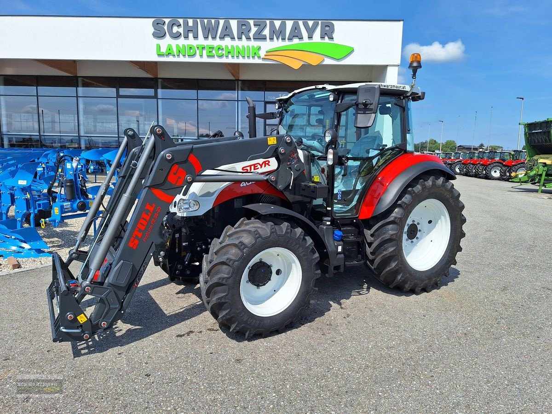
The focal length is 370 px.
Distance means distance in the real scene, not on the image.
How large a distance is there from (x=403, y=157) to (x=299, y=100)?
1.43 metres

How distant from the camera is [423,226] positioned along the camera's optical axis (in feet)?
15.5

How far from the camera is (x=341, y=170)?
13.8ft

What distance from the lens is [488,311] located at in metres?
3.99

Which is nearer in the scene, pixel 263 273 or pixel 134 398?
pixel 134 398

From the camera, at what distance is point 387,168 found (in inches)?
170

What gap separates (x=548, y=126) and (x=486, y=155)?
10592 mm

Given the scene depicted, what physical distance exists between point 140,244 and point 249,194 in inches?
46.0

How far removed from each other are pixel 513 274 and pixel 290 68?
12946 millimetres

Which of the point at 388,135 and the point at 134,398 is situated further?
the point at 388,135

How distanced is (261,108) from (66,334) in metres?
14.6

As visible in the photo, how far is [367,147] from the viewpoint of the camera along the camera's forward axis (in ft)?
14.0

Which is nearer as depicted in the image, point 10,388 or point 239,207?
point 10,388

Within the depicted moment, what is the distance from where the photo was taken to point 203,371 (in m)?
2.83

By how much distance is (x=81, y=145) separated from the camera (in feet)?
55.6

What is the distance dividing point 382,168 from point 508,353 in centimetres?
220

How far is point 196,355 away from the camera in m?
3.04

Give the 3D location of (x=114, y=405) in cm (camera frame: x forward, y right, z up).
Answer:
(246, -106, -131)

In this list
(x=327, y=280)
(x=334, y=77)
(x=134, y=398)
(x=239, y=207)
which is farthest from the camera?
(x=334, y=77)

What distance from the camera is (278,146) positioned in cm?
359

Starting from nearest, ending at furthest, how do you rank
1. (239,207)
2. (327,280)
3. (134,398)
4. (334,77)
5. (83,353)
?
1. (134,398)
2. (83,353)
3. (239,207)
4. (327,280)
5. (334,77)

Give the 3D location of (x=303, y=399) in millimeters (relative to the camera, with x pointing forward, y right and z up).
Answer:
(2547, 187, -1317)

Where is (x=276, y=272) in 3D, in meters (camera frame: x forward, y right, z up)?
(3.54, 0.01, -0.62)
